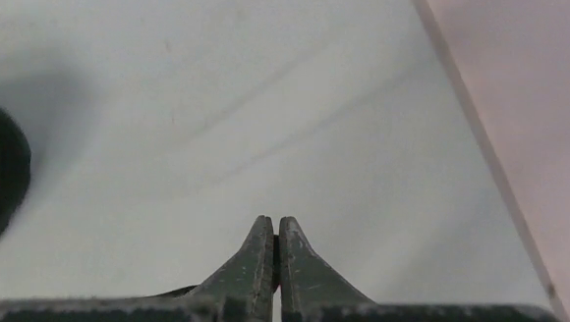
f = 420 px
Question: how much further back is the spot at [458, 126] compared to the spot at [318, 202]
I need it in cm. Digits only.
Answer: 6.4

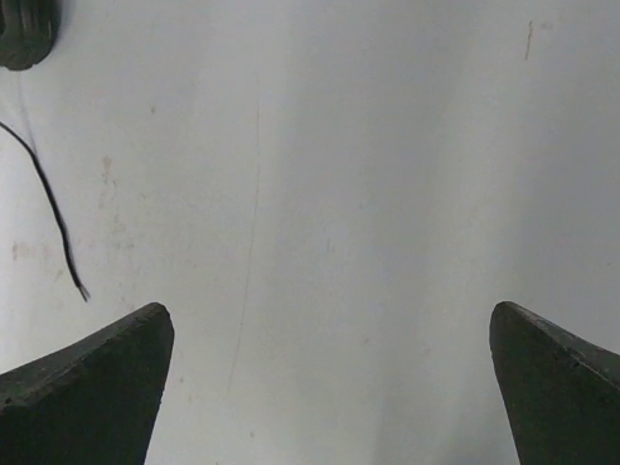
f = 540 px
Question: how much further back is the spot at [35, 39] compared to the spot at [522, 122]
I need it in cm. Digits only.
Answer: 18.4

